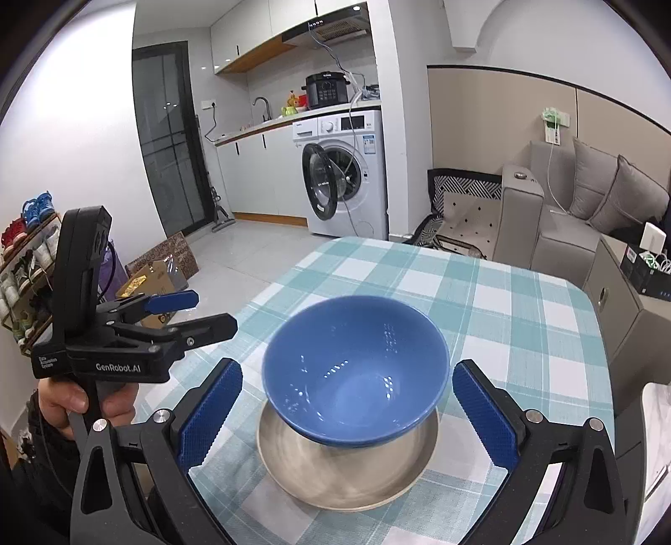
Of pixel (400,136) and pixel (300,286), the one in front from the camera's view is pixel (300,286).
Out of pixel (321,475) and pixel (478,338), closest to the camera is pixel (321,475).
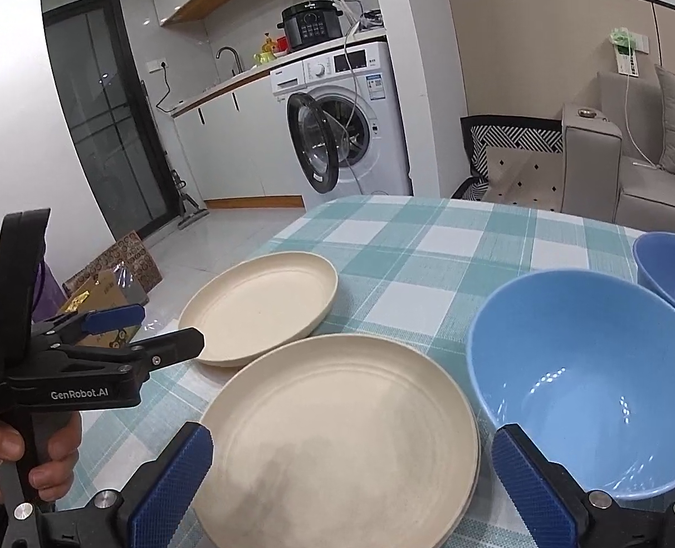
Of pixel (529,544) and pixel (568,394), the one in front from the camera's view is pixel (529,544).
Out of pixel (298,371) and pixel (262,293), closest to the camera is pixel (298,371).
